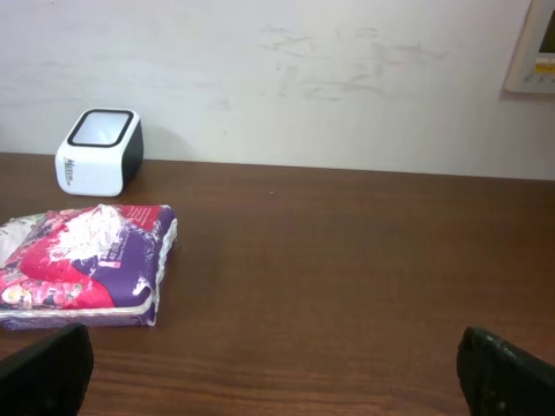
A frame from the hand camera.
Question: does point x=56, y=76 exceed 40cm in distance from the camera
Yes or no?
Answer: yes

Question: I'm trying to tell which is farther from the camera, point x=12, y=379 or point x=120, y=195.
Answer: point x=120, y=195

Question: What distance separates point x=341, y=87 from the camera in cm? Number only.
Answer: 57.7

Question: depth of point x=353, y=356
Report lengths in cm. Number only.
Answer: 29.9

Question: So how far away from us is point x=550, y=355 in this picture in cm? Number only.
Answer: 31.1

Question: Distance from camera to point x=179, y=269: does it exceed 70cm? Yes or no?
Answer: no

Question: what is distance between point x=341, y=87 and point x=56, y=76
Report lengths in cm. Number only.
Answer: 44.4

